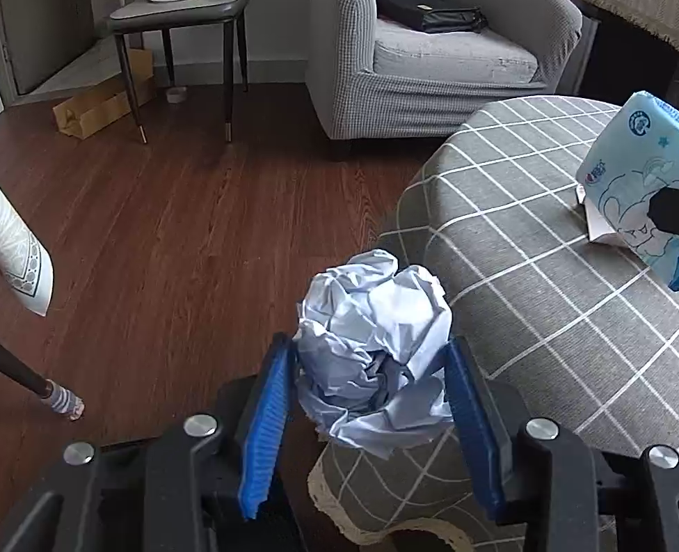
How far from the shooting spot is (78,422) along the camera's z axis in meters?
0.63

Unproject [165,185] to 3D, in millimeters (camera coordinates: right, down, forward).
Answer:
(-483, -240, 1095)

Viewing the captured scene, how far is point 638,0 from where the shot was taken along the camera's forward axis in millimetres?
917

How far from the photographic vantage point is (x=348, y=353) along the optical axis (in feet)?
0.35

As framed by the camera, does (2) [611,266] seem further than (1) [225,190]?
No

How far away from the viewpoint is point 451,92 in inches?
39.07

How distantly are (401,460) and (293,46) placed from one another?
157.9 cm

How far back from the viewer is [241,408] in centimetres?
8.8

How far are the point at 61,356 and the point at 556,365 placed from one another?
86.3 cm

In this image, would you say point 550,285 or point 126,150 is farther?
point 126,150

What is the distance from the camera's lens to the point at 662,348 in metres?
0.17

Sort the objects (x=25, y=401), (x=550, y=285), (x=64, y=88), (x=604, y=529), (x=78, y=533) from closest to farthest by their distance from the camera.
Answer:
1. (x=78, y=533)
2. (x=604, y=529)
3. (x=550, y=285)
4. (x=25, y=401)
5. (x=64, y=88)

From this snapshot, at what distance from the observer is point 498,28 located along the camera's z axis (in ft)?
3.52

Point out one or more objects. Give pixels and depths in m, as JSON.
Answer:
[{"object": "paper ball", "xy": [376, 351], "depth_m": 0.108}, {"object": "worktop", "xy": [616, 333], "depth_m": 0.174}]

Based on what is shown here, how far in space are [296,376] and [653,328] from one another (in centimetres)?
18.1

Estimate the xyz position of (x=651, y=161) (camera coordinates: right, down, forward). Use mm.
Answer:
(127, -44, 136)

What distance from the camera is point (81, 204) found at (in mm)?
1029

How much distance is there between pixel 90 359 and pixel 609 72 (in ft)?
6.05
